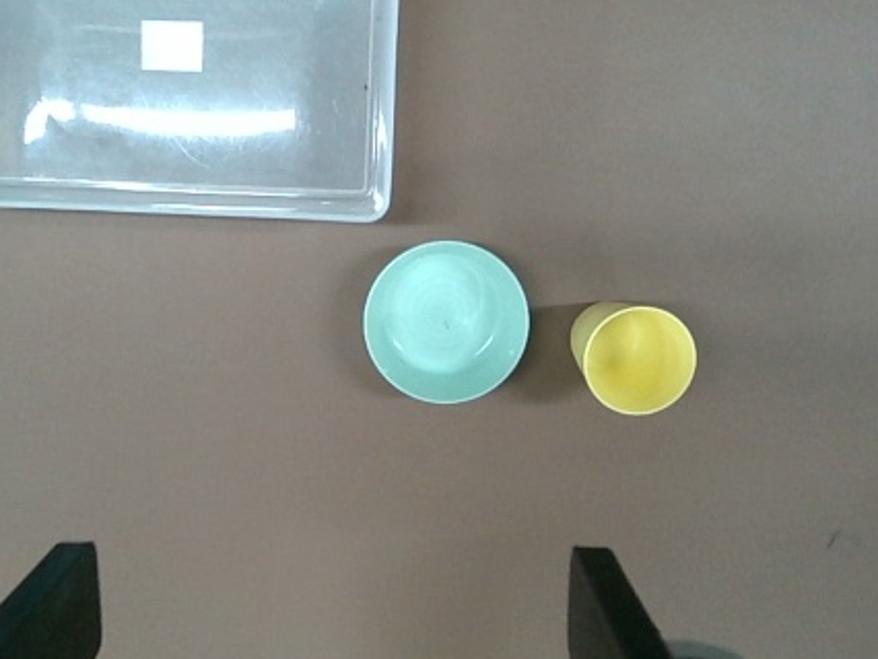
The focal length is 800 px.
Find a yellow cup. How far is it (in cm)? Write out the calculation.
Pixel: (635, 355)
Endpoints: (576, 359), (695, 359)
Size in the image = 695 - 576 = 119 px
Actual size: about 7.9 cm
Depth = focal length * actual size / size in the image = 800 * 7.9 / 119 = 53.1 cm
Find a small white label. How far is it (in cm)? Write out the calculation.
Pixel: (167, 42)
Endpoints: (141, 46), (203, 46)
Size in the image = 203 - 141 = 62 px
Actual size: about 4.6 cm
Depth = focal length * actual size / size in the image = 800 * 4.6 / 62 = 59.4 cm
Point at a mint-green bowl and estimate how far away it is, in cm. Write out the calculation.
Pixel: (448, 305)
Endpoints: (363, 322), (528, 322)
Size in the image = 528 - 363 = 165 px
Actual size: about 12.2 cm
Depth = focal length * actual size / size in the image = 800 * 12.2 / 165 = 59.2 cm
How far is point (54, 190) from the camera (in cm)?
59.6
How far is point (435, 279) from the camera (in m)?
0.611
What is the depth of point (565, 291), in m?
0.614
